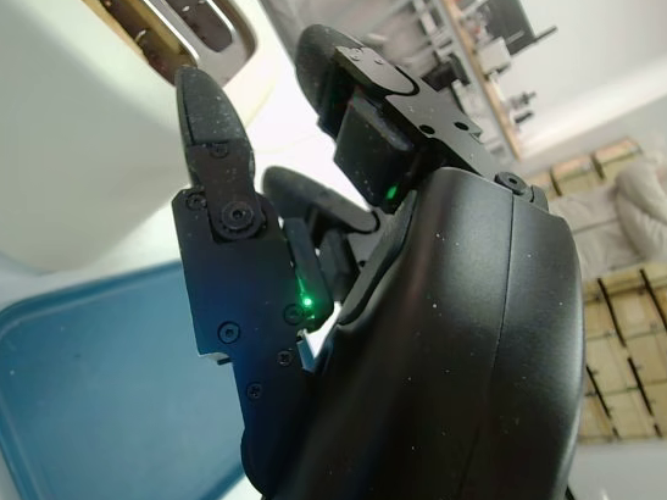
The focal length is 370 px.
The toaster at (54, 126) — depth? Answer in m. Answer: Roughly 0.132 m from the viewpoint.
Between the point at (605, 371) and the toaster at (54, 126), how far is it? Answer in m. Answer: Estimated: 3.143 m.
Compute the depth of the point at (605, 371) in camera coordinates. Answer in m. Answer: About 2.473 m from the camera.
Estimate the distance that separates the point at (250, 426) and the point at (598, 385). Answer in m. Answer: Around 3.182 m.
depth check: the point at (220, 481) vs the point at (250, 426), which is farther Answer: It's the point at (220, 481).
